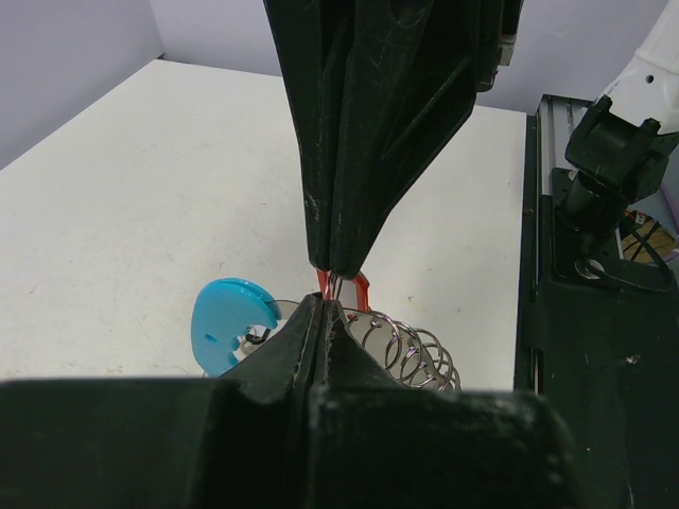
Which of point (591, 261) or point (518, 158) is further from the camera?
point (518, 158)

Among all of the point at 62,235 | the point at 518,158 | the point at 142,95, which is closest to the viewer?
the point at 62,235

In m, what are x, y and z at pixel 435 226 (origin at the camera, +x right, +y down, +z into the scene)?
(0.118, -0.040, 0.502)

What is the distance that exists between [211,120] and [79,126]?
211 mm

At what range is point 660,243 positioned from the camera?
1.581 feet

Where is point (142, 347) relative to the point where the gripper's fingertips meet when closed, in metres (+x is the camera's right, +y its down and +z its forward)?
(-0.182, 0.067, 0.249)

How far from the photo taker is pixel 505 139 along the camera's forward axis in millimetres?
622

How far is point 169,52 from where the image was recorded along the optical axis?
85.8 centimetres

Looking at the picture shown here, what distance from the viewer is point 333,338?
0.10 metres

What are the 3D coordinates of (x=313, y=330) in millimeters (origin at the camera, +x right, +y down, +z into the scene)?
(-6, 18, 109)

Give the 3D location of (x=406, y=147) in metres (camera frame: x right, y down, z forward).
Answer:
(0.024, -0.038, 0.141)

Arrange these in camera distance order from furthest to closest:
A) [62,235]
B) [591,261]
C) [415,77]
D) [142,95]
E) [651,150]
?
[142,95]
[62,235]
[591,261]
[651,150]
[415,77]

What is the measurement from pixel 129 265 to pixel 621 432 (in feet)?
1.65

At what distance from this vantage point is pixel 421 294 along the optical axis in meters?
0.44

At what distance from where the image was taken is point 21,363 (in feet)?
1.27

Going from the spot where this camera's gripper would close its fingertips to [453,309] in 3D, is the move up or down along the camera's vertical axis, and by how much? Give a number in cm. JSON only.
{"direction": "down", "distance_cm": 3.3}

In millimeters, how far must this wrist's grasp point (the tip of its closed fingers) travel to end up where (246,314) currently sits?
43

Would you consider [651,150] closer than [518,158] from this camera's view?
Yes

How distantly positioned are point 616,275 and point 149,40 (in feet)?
2.91

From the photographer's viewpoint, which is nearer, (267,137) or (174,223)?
(174,223)

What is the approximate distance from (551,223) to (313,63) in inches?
18.27

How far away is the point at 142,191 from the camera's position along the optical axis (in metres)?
0.55

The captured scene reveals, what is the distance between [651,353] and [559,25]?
19.42 inches

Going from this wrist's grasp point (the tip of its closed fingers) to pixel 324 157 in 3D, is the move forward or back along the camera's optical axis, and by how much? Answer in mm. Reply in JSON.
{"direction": "back", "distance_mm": 32}

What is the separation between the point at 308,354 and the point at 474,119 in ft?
2.16

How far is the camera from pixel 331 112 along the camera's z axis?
4.35 inches

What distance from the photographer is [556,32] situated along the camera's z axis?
0.62 metres
